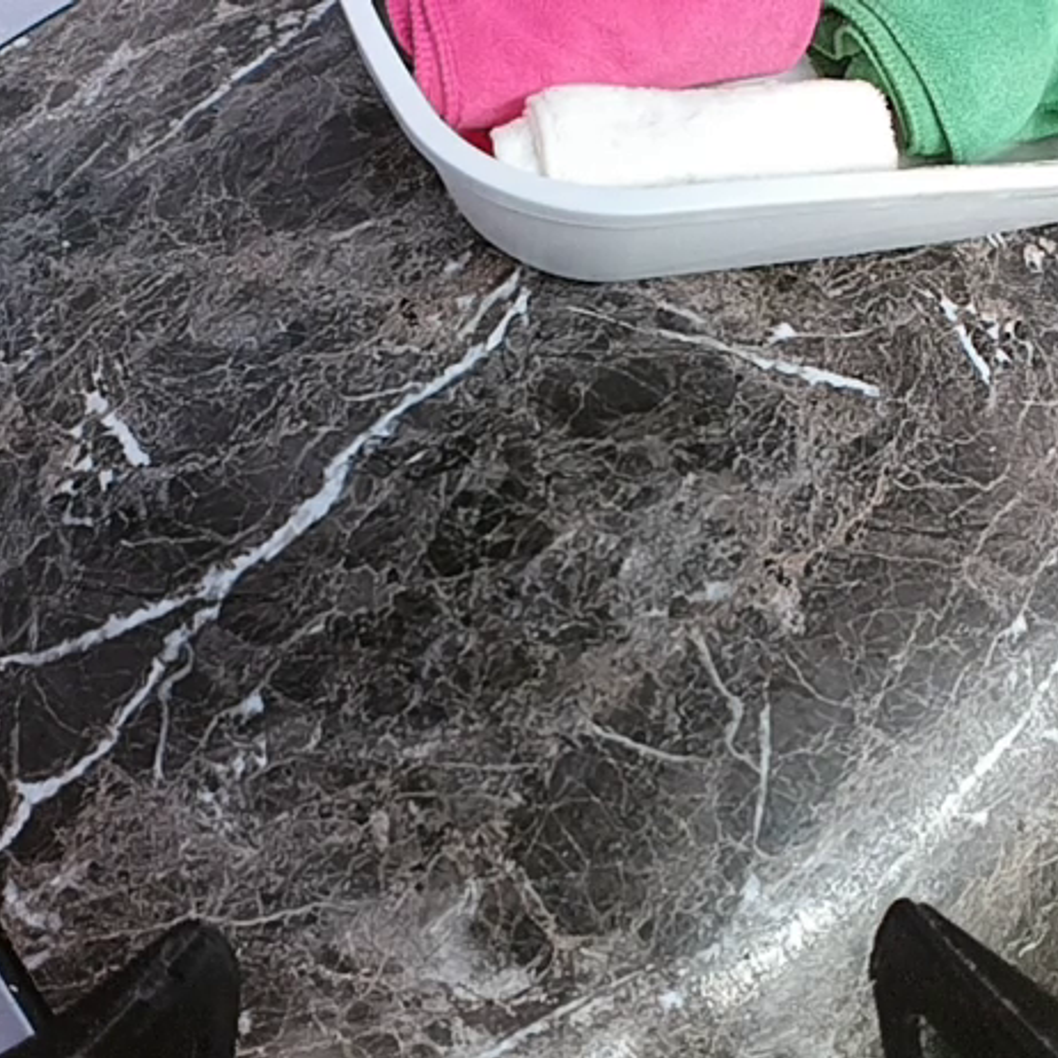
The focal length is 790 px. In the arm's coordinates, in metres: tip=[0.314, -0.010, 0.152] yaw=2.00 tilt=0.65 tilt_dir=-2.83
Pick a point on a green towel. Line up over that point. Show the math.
Green towel: pixel (983, 79)
Spot straight below the gripper: (516, 832)
Error right in the image ≈ 0.187 m
Error up in the image ≈ 0.271 m
Image right, in the arm's axes = (cos(yaw), sin(yaw)) = (cos(2.00), sin(2.00)) = (-0.416, 0.909)
Image up, in the arm's axes = (-sin(yaw), cos(yaw)) = (-0.909, -0.416)
Move = error right × image right + error up × image up = 0.187 × (-0.416, 0.909) + 0.271 × (-0.909, -0.416) = (-0.324, 0.057) m
Goal = tip + move = (0.314, -0.010) + (-0.324, 0.057) = (-0.010, 0.047) m
Distance to move = √((-0.324)² + 0.057²) = 0.329 m
Already lined up (within 0.02 m)? 0.329 ≥ 0.02, so no
